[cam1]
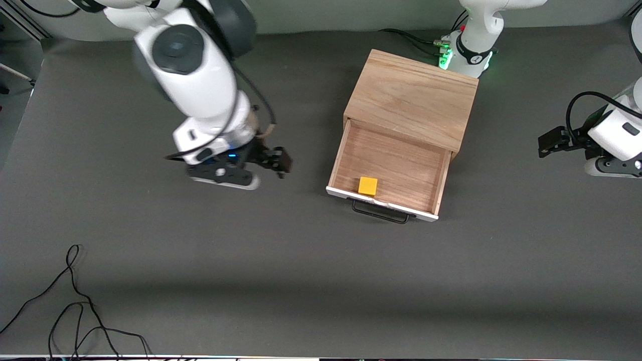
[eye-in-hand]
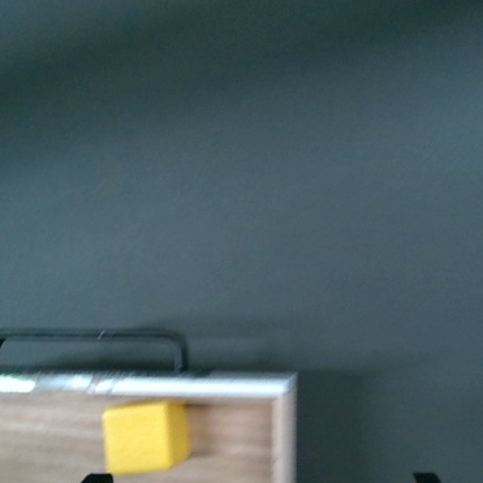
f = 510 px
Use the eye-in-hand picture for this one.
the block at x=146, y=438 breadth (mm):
65
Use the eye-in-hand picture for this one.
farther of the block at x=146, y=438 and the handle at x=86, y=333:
handle
